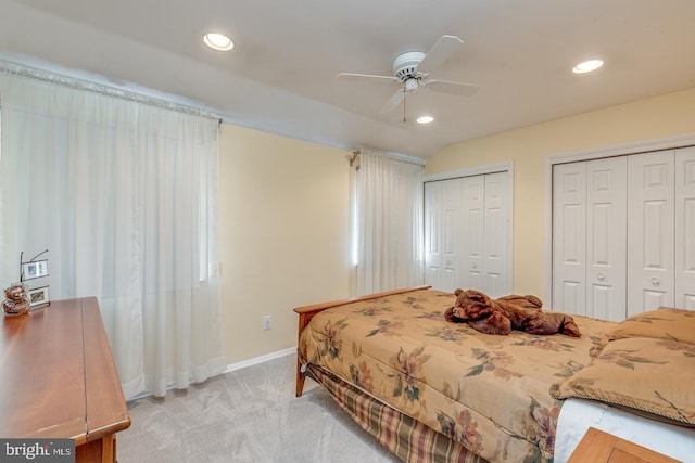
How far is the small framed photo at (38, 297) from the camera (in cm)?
161.3
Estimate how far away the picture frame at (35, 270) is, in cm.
164.3
